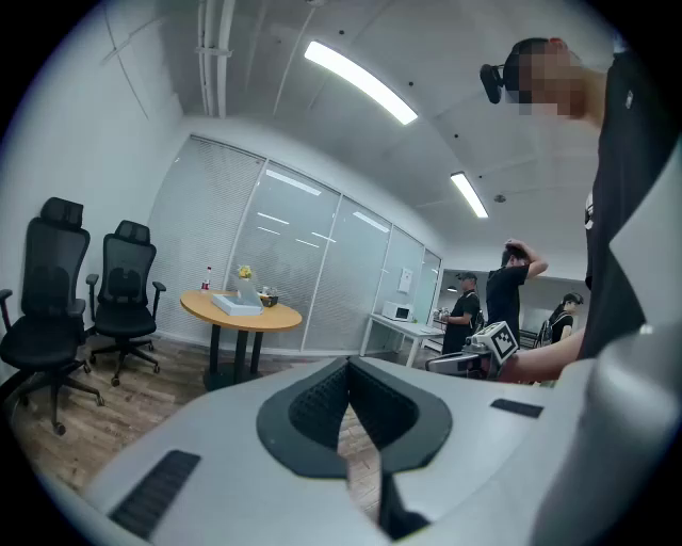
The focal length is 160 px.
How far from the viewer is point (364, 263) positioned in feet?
8.15

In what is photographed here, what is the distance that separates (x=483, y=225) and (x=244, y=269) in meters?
4.81

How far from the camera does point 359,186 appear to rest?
2344mm

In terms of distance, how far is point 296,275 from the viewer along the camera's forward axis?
6.497 ft

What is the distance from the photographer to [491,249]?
2838 millimetres

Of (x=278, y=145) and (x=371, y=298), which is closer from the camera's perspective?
(x=278, y=145)

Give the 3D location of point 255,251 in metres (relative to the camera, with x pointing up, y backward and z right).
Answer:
(0.269, -1.720, -1.008)

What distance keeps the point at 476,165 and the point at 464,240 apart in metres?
2.01

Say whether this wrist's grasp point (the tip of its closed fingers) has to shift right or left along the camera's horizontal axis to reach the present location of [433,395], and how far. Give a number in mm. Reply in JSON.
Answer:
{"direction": "right", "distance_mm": 35}

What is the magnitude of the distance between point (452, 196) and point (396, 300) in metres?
2.45

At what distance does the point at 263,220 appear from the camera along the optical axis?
173.3 centimetres

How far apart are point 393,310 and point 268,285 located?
1830mm

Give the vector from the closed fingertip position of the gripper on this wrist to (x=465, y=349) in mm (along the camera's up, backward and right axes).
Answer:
(-123, -193, 281)

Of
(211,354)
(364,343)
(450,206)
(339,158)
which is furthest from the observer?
(450,206)

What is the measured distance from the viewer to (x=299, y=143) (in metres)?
1.82

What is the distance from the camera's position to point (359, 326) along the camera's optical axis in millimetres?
2533

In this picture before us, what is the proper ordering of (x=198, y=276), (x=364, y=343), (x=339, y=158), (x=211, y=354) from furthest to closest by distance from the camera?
(x=364, y=343) > (x=339, y=158) > (x=198, y=276) > (x=211, y=354)

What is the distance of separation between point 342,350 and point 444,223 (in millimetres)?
3865

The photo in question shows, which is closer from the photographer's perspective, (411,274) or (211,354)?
(211,354)

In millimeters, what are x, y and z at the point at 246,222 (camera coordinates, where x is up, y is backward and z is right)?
(597, -1640, -1096)

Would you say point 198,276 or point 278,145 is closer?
point 198,276

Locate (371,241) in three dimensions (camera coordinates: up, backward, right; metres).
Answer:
(0.525, -2.517, 0.466)

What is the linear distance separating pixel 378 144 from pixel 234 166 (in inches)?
84.49

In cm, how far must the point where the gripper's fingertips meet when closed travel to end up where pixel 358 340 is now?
266.4

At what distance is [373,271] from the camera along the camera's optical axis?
8.466 feet

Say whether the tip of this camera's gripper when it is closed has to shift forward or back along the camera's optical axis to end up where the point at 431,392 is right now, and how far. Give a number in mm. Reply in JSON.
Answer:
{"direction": "back", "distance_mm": 49}

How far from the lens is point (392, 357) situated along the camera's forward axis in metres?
2.68
